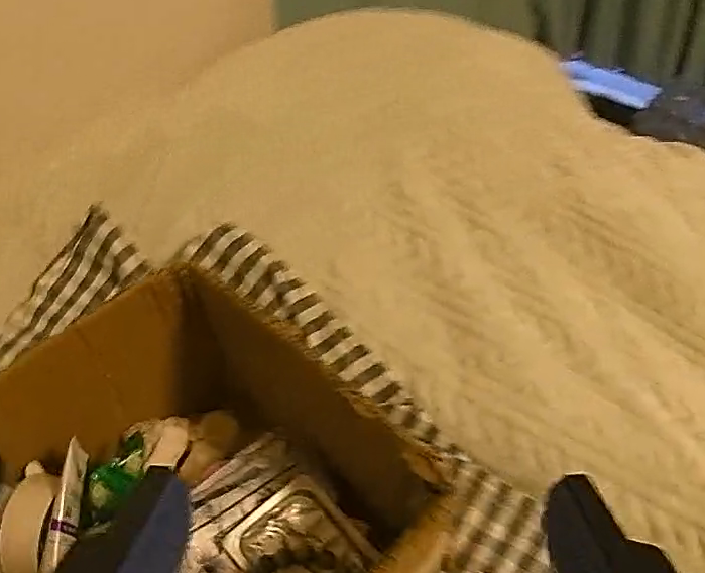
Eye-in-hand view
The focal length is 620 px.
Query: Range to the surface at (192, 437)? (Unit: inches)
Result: roughly 16.0 inches
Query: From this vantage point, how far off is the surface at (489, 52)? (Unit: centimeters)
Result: roughly 70.5 centimeters
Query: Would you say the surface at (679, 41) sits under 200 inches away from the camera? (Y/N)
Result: Y
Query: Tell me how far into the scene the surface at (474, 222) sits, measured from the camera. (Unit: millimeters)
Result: roughly 550 millimeters
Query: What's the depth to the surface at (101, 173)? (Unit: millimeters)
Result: roughly 527 millimeters
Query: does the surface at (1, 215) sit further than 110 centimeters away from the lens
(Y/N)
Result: N
